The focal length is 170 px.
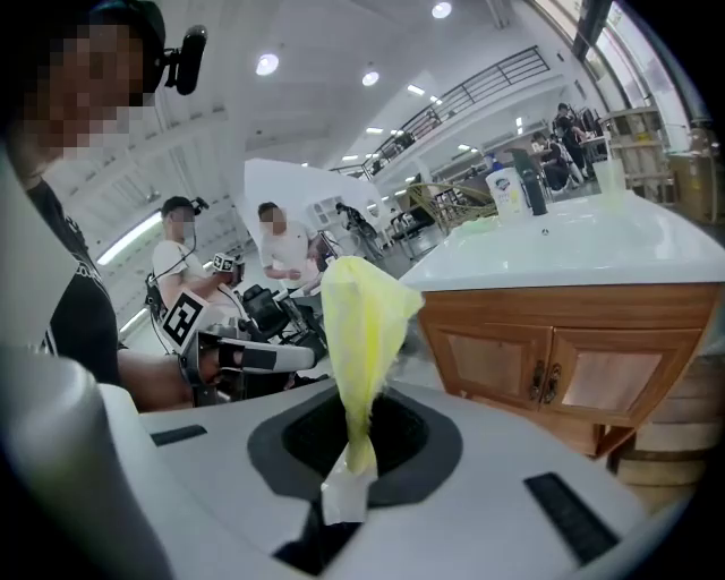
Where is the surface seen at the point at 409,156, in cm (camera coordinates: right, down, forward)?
(159.5, -450.4, 472.8)

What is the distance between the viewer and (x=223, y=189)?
2145mm

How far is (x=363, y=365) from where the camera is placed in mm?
83

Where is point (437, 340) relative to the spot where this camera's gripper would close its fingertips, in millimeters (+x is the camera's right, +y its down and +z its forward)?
(198, 68, 294)

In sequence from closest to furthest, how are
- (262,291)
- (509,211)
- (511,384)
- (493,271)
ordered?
(493,271) < (511,384) < (509,211) < (262,291)

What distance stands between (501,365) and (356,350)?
388mm

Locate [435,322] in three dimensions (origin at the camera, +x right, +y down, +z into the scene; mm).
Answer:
(168, 69, 369)

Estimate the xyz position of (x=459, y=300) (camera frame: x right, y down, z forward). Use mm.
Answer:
(181, 16, 291)

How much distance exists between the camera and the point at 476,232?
0.439m

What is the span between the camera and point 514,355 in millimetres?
253

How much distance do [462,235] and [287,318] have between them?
2.567m

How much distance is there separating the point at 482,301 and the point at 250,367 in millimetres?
338

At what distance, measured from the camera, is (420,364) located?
3.533 feet

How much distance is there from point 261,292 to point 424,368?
2.601m

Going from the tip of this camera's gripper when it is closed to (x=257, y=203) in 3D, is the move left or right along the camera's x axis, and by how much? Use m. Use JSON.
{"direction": "left", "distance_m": 1.908}

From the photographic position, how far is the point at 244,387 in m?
0.140

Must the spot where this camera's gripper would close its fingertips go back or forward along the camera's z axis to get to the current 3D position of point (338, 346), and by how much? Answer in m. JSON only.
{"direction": "back", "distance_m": 0.022}

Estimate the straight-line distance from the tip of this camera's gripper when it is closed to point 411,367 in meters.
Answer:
1.147

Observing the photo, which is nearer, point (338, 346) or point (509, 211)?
point (338, 346)

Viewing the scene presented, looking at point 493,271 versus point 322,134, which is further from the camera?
point 322,134

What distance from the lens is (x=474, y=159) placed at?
3785 millimetres

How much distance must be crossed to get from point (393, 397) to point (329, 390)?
0.034 meters

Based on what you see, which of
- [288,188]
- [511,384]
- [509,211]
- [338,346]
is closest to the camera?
[338,346]

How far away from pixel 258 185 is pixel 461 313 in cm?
389.2

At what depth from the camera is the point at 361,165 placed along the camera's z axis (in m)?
5.318

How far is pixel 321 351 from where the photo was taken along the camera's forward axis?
5.835 feet
